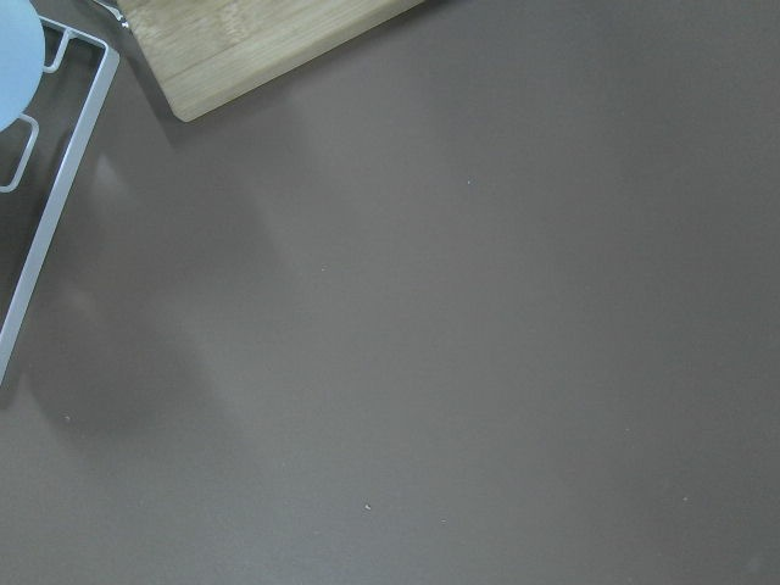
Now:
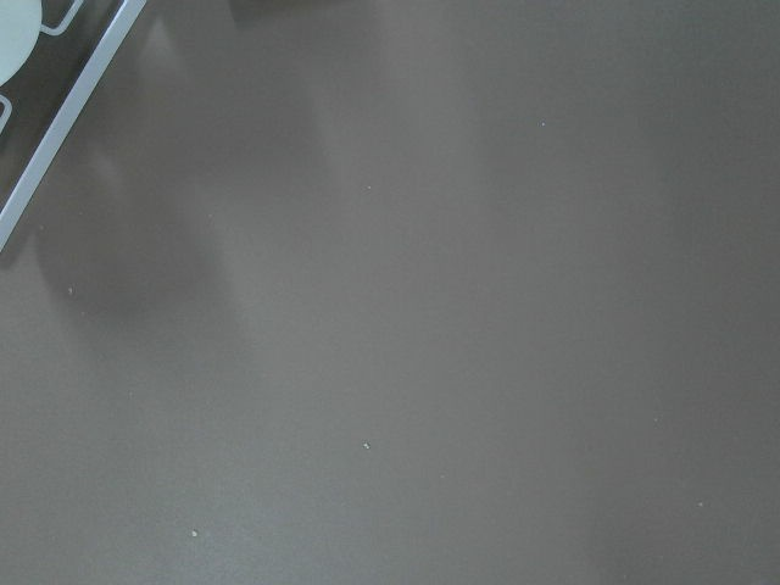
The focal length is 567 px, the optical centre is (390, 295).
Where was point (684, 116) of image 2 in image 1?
[594, 148]
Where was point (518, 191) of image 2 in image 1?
[458, 247]
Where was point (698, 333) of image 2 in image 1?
[650, 342]
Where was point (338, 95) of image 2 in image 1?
[277, 192]
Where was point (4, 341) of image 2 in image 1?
[15, 477]
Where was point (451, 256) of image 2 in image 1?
[410, 317]
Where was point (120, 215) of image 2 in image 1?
[100, 340]
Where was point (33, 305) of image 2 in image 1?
[36, 438]
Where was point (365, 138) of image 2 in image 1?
[309, 226]
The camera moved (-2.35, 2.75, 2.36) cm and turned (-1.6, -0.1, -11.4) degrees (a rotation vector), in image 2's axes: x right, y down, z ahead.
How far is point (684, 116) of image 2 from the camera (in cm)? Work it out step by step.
Same point in image 1: (594, 148)
Lens distortion: small
With the camera's turn undone = (594, 148) rotated by (1.6, 0.1, 11.4) degrees = (623, 175)
Parallax in x = 623 − 684 = -61 px
Pixels from centre = 623 − 390 = 233 px
Depth = (focal length × move right − pixels from centre × move ahead) / parallax = (567 × (-2.35) − 233 × 2.36) / (-61) = (-1332.45 − 549.88) / (-61) = -1882.33 / (-61) = 30.9 cm
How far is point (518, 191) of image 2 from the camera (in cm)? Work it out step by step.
Same point in image 1: (458, 247)
Lens distortion: small
With the camera's turn undone = (458, 247) rotated by (1.6, 0.1, 11.4) degrees = (469, 246)
Parallax in y = 246 − 191 = 55 px
Pixels from centre = 246 − 295 = -49 px
Depth = (focal length × move down − pixels from centre × move ahead) / parallax = (567 × 2.75 − (-49) × 2.36) / 55 = (1559.25 − (-115.64)) / 55 = 1674.89 / 55 = 30.5 cm
